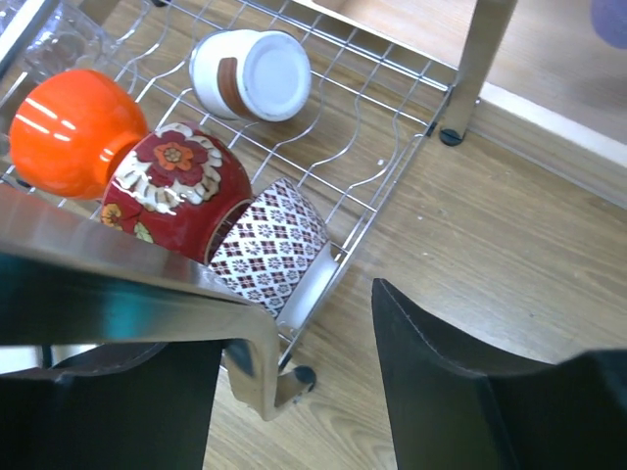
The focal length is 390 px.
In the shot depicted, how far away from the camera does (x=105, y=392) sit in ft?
0.20

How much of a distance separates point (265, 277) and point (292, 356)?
14.3cm

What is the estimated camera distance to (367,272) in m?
0.34

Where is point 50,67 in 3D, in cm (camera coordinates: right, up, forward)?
(-23.8, 15.2, 34.1)

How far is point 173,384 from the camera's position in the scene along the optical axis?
0.298 ft

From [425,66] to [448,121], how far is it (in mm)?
52

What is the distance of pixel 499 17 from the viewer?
21.3 centimetres

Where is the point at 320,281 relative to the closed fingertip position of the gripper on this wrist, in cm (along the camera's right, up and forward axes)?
(0.9, -0.9, 10.1)

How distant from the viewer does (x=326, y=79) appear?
0.39 metres

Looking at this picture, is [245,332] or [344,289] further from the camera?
[344,289]

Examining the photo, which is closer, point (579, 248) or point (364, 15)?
point (579, 248)

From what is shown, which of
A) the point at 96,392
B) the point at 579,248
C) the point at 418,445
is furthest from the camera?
the point at 579,248

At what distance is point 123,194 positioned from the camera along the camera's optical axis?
0.764 ft

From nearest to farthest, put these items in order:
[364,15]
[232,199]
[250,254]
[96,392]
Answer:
[96,392] → [250,254] → [232,199] → [364,15]

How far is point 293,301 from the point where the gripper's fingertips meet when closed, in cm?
9.0

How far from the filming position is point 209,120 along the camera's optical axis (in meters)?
0.41

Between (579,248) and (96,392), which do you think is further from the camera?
(579,248)

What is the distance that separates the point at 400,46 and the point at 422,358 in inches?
12.00

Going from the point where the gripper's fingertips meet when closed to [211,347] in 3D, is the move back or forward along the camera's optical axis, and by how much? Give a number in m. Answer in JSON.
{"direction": "back", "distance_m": 0.028}

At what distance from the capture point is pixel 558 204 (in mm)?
329

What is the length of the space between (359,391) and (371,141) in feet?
0.75

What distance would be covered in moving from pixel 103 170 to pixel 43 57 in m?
0.14

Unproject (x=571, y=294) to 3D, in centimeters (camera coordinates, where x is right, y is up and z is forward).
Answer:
(20.9, -4.7, 31.2)

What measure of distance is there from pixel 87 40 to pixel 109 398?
408 millimetres

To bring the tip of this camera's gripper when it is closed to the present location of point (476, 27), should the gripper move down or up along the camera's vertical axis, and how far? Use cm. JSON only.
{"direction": "up", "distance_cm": 14.2}

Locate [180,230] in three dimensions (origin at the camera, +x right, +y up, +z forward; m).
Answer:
(-0.085, 0.004, 0.239)

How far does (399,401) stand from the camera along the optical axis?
0.341 feet
